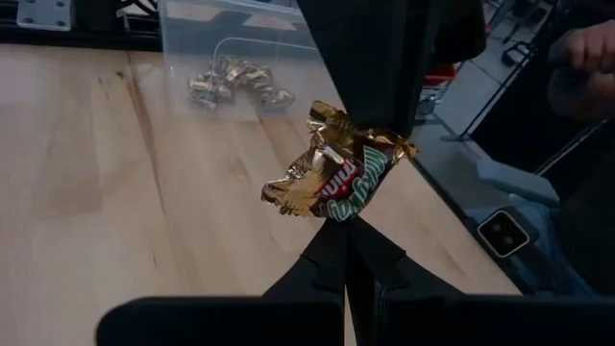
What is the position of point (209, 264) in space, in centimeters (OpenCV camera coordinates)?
(-8.4, 7.4, 25.9)

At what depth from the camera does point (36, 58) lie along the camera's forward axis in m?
0.361

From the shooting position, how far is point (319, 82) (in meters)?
0.403

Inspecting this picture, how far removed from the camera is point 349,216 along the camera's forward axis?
9.9 cm

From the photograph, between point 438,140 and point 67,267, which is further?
point 438,140

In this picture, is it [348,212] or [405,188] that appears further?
[405,188]

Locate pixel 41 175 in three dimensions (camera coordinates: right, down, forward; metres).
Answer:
(-0.232, 0.000, 0.266)

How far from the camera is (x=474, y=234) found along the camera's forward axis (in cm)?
38.3

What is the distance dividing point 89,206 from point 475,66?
14.861 ft

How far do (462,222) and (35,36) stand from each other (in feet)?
1.873

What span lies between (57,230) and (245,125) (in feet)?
0.729

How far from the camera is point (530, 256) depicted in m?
0.339

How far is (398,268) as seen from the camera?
0.221ft

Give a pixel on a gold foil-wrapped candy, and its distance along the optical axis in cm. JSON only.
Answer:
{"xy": [338, 175], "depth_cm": 9.8}

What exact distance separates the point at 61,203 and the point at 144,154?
0.277ft

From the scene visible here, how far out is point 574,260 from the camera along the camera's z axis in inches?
25.45

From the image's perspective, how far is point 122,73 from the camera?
1.281ft

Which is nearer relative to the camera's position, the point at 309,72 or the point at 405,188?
the point at 309,72
